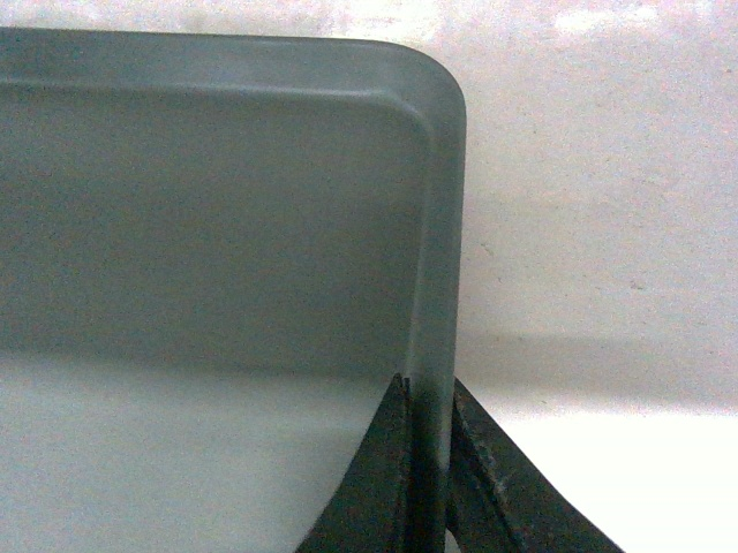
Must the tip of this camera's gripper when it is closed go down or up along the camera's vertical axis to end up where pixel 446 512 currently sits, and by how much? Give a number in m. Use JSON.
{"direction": "down", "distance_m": 0.020}

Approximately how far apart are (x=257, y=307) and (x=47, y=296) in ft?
0.195

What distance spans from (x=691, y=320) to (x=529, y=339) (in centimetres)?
4.2

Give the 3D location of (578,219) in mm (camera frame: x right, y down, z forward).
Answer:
(60, -19, 137)

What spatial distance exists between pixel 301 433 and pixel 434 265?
0.167ft

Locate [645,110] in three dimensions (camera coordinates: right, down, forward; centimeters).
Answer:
(9.2, -6.0, 15.7)

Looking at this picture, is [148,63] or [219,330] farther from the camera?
[148,63]

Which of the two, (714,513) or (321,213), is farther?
(321,213)

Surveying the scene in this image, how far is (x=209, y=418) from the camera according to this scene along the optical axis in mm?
105

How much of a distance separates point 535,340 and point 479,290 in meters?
0.019

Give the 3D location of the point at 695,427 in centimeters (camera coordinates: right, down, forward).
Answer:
(7.2, 3.3, 10.4)

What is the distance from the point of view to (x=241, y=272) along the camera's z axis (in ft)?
0.417

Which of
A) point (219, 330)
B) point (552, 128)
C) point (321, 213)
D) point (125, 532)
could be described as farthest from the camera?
point (552, 128)

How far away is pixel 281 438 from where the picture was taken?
0.333ft

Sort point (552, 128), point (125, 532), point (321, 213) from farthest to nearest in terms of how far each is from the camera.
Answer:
point (552, 128)
point (321, 213)
point (125, 532)

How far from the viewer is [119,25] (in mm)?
195

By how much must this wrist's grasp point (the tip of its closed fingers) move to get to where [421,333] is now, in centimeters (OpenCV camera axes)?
(0.2, -1.1, 0.9)

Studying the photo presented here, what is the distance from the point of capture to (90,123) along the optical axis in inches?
6.56

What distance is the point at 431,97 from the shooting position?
15.2cm

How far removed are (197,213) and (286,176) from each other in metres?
0.029

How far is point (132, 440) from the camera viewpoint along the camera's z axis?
0.103 m

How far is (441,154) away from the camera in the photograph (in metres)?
0.135

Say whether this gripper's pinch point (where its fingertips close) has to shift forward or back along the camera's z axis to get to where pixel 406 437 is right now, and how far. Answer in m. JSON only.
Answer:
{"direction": "back", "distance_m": 0.024}

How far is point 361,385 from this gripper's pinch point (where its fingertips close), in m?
0.015

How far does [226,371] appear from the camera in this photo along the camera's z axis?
0.110 m

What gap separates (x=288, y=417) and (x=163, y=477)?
0.028m

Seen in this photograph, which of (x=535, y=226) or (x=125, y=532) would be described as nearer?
(x=125, y=532)
